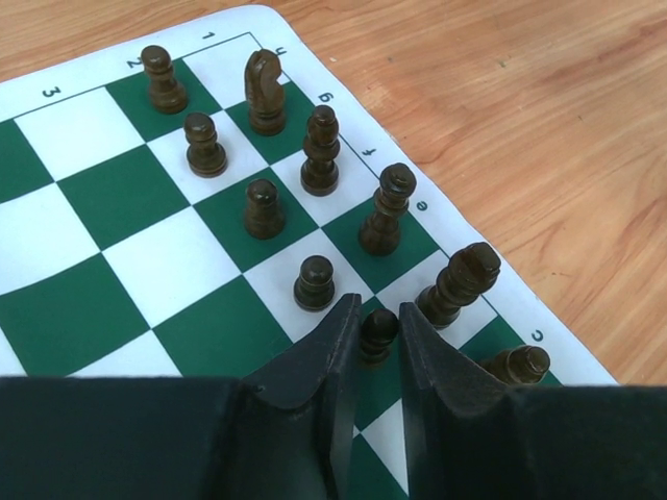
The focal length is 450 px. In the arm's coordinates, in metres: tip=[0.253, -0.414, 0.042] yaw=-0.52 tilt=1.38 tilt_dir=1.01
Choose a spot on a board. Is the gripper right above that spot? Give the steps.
Board: pixel (108, 278)
Where the gripper would land: (379, 312)
Error right in the image ≈ -0.097 m
Error up in the image ≈ 0.015 m
Image right, in the arm's axes = (cos(yaw), sin(yaw)) = (cos(-0.52), sin(-0.52)) = (0.868, -0.497)
Image up, in the arm's axes = (-sin(yaw), cos(yaw)) = (0.497, 0.868)
Move = error right × image right + error up × image up = -0.097 × (0.868, -0.497) + 0.015 × (0.497, 0.868) = (-0.077, 0.061) m
New position = tip + move = (0.253, -0.414) + (-0.077, 0.061) = (0.176, -0.353) m
Distance to move = √((-0.077)² + 0.061²) = 0.098 m
Lined up (within 0.02 m)? 0.098 ≥ 0.02, so no
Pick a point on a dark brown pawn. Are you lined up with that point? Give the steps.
Dark brown pawn: pixel (167, 93)
Where the gripper would land: (379, 312)
Error right in the image ≈ -0.094 m
Error up in the image ≈ 0.097 m
Image right, in the arm's axes = (cos(yaw), sin(yaw)) = (cos(-0.52), sin(-0.52)) = (0.868, -0.497)
Image up, in the arm's axes = (-sin(yaw), cos(yaw)) = (0.497, 0.868)
Move = error right × image right + error up × image up = -0.094 × (0.868, -0.497) + 0.097 × (0.497, 0.868) = (-0.033, 0.131) m
New position = tip + move = (0.253, -0.414) + (-0.033, 0.131) = (0.220, -0.283) m
Distance to move = √((-0.033)² + 0.131²) = 0.135 m
Lined up (within 0.02 m)? 0.135 ≥ 0.02, so no
